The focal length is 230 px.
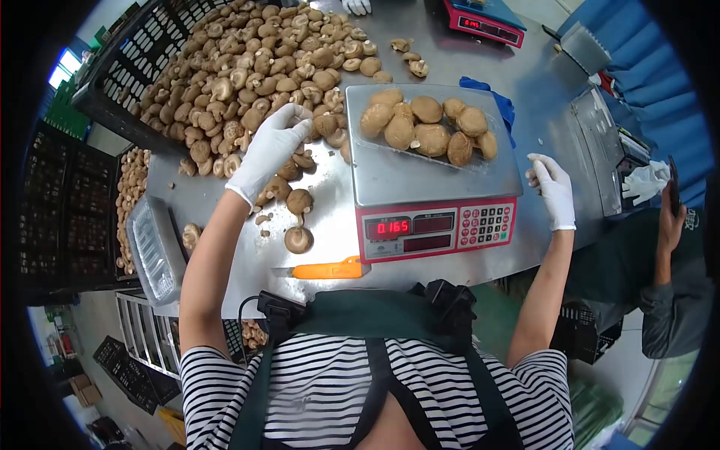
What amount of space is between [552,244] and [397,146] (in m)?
0.284

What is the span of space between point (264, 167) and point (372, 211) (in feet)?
0.565

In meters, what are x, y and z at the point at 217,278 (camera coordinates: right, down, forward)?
(-0.197, 0.067, 0.243)

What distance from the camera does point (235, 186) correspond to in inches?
8.91

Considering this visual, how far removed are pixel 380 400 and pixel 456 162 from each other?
1.017ft

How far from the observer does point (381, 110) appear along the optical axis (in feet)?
0.945

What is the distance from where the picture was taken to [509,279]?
97.6 centimetres

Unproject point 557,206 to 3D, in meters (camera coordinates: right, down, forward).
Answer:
(0.272, -0.029, 0.254)

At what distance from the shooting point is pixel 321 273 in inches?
15.56

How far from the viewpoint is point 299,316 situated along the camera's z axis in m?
0.280

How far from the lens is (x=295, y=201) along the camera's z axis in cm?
40.0

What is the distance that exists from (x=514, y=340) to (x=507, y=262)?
0.182m

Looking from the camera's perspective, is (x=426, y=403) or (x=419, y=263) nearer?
(x=426, y=403)

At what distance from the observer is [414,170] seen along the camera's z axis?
0.330 m

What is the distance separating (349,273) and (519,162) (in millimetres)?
453

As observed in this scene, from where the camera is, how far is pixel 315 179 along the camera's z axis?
43.6 cm

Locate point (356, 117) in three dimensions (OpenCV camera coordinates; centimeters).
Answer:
(-2.2, -17.3, 33.4)

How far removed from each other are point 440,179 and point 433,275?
0.623 feet

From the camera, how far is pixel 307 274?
39.6 cm
